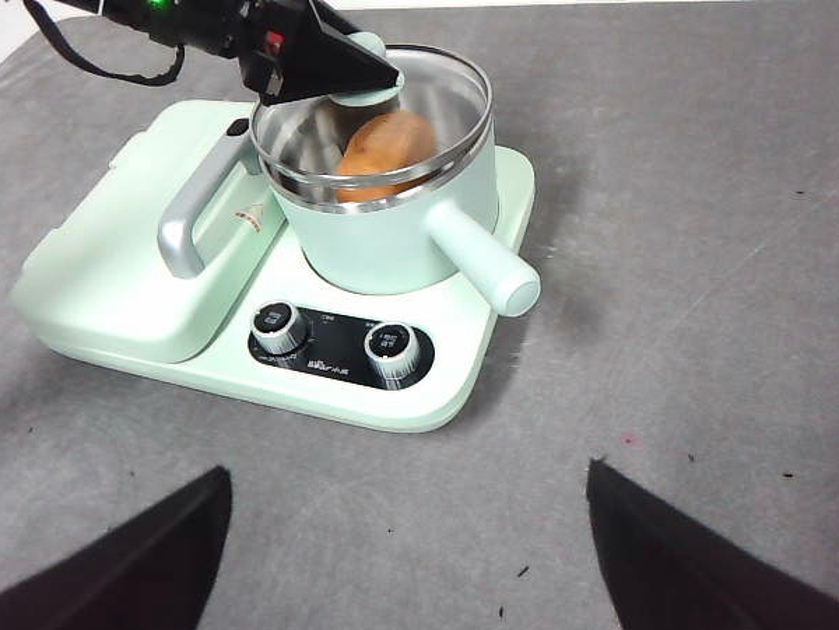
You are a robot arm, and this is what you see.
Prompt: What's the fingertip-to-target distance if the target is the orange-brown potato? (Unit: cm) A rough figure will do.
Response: About 32 cm straight-line.

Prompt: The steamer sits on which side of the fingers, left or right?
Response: Easy: left.

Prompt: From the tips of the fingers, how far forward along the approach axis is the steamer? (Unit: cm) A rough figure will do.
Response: 28 cm along the approach axis.

